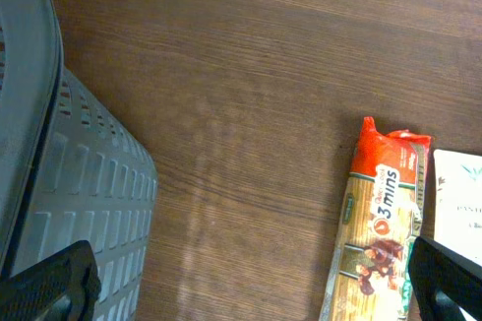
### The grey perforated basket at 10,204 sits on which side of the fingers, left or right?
Hmm, left.

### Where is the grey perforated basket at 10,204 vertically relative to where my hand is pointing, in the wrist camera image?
Jog 1.9 centimetres up.

